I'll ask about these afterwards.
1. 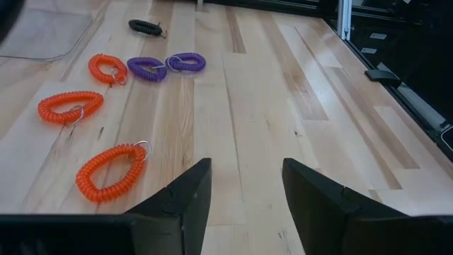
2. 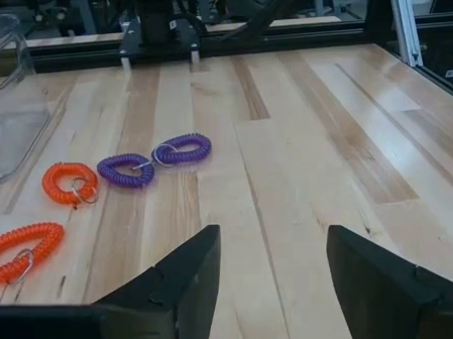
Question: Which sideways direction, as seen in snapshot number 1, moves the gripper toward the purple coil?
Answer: left

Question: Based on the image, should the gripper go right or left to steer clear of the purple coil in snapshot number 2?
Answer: right

